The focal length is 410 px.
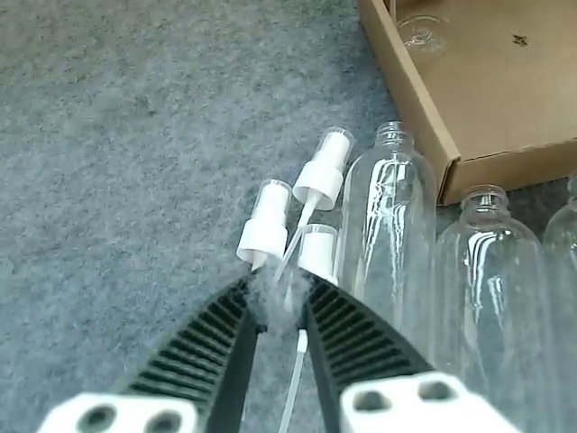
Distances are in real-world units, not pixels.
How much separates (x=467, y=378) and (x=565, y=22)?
219 mm

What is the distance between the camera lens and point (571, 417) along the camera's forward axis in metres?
0.157

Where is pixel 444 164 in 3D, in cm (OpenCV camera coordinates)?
(6.9, -2.2, 17.8)

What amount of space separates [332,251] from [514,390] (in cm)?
9.2

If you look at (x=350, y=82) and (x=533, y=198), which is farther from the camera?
(x=350, y=82)

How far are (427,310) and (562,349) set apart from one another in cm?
5.5

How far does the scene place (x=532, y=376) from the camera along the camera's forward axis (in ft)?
0.537

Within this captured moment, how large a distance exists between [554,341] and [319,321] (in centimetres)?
12.4

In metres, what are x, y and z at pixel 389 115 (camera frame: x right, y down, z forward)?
(0.059, -0.058, 0.236)

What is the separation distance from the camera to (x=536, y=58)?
235mm

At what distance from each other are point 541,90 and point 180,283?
8.76 inches

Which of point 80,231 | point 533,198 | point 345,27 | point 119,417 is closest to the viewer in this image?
point 119,417

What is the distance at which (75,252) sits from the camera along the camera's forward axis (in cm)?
23.5

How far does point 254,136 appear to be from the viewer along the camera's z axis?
0.248 m

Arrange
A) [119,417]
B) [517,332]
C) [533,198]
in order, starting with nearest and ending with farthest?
[119,417] → [517,332] → [533,198]

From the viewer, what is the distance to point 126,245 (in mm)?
231

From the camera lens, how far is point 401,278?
0.172 meters

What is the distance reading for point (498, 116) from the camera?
0.223 m

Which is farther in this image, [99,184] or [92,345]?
[99,184]

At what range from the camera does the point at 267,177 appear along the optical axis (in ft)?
0.767

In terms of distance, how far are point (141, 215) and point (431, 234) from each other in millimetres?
159

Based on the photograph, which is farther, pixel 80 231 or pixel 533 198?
pixel 80 231

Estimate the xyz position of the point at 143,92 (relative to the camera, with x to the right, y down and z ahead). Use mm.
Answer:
(-99, -85, 281)
